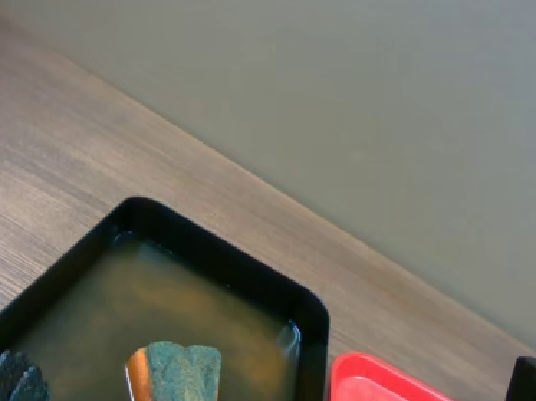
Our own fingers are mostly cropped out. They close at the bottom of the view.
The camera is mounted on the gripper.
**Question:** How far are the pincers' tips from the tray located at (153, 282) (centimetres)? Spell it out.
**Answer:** Twenty-eight centimetres.

